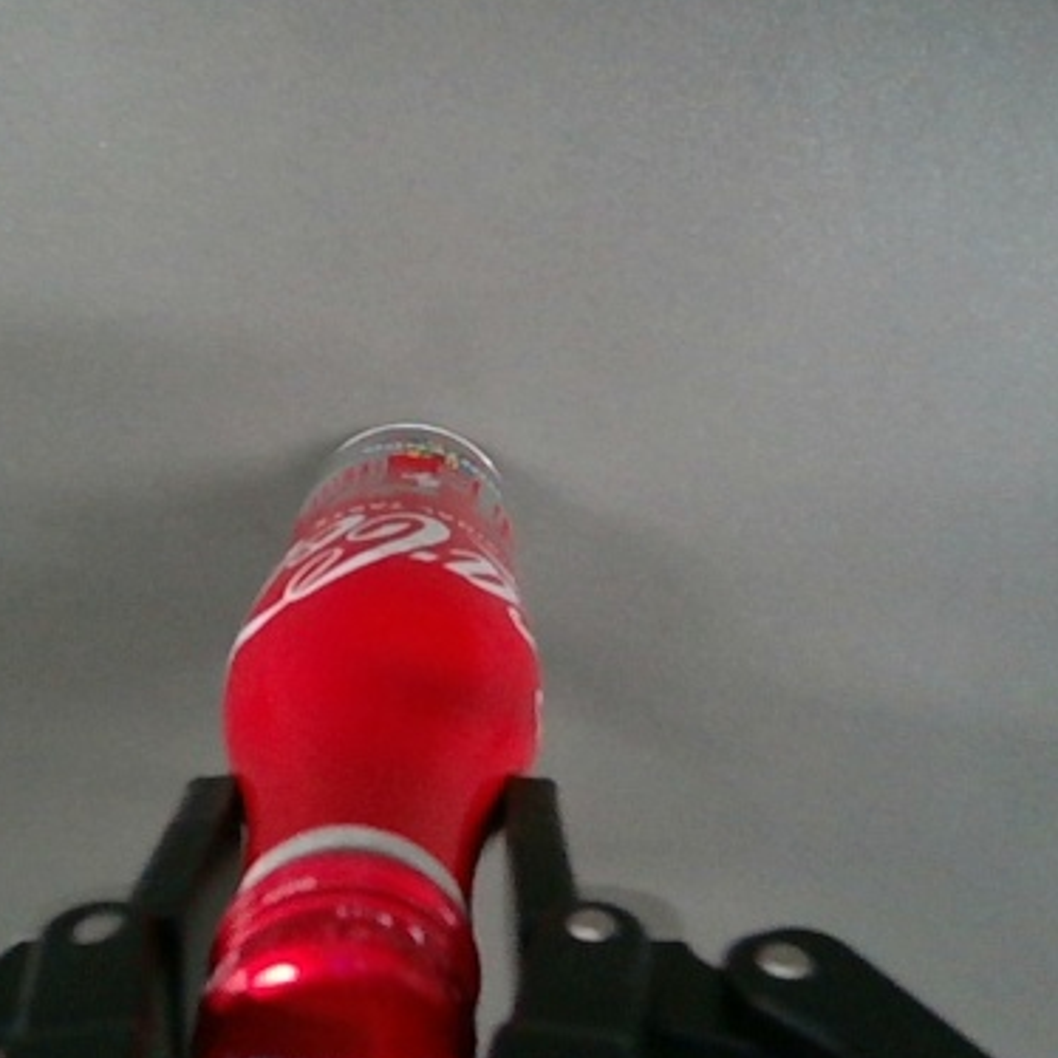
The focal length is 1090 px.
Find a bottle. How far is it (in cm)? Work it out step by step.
Position in the image: (380, 759)
Opposite edges: (231, 775), (502, 798)
Size in pixels = √((502 − 231)² + (798 − 775)²) = 272 px
True size ≈ 3.7 cm
Depth = focal length × true size ÷ size in pixels = 1090 × 3.7 ÷ 272 = 14.8 cm
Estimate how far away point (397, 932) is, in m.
0.110
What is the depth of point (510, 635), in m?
0.170
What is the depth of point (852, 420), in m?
0.278
